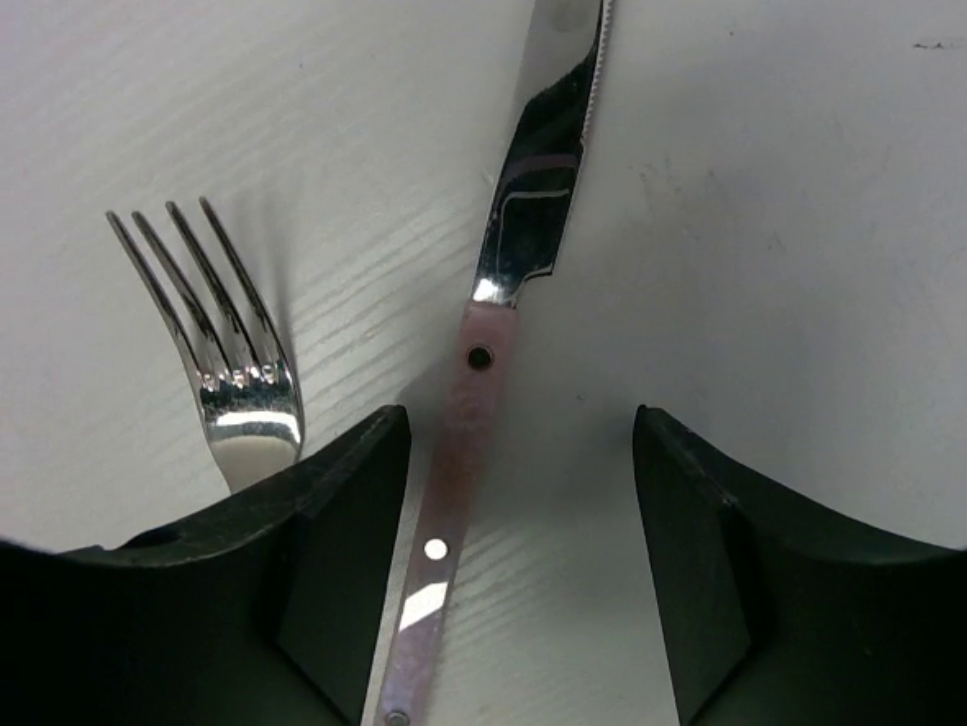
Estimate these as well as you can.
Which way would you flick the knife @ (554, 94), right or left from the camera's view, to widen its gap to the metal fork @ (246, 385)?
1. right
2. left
1.

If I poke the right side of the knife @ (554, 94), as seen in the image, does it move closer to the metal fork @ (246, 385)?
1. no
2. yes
2.

